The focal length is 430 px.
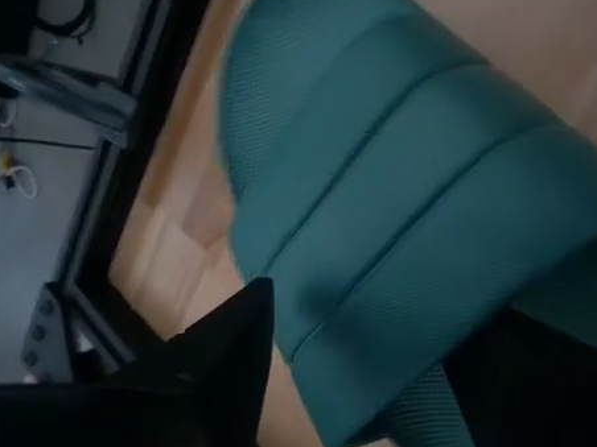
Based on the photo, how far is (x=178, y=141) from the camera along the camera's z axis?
21.5 cm

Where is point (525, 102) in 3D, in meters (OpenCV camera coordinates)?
(0.050, -0.027, 0.093)

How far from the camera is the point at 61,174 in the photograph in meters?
1.791

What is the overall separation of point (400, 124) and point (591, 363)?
63mm

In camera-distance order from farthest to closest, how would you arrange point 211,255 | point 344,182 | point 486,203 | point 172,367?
point 211,255
point 344,182
point 486,203
point 172,367

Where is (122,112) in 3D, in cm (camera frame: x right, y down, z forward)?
(-8.3, -5.2, 20.3)

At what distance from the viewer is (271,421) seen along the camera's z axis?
0.194 m

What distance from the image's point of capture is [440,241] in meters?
0.090

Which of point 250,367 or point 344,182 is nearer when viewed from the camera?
point 250,367

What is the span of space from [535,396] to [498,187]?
4.1 cm

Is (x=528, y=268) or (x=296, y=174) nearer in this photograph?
(x=528, y=268)

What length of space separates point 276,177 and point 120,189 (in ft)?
0.445

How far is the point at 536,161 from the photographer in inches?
3.25

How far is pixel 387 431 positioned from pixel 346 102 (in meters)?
0.085

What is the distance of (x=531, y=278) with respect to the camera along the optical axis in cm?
7.8

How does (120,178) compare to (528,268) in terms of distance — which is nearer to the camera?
(528,268)

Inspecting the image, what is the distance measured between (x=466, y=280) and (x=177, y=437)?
61 mm

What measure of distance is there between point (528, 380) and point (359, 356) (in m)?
0.042

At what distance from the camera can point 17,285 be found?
6.800 ft

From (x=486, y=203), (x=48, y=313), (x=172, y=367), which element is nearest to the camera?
(x=172, y=367)

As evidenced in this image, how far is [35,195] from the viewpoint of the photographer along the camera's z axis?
1912mm

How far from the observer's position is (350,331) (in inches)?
3.98

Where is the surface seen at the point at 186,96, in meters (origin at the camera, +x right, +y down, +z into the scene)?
(-0.054, -0.062, 0.210)
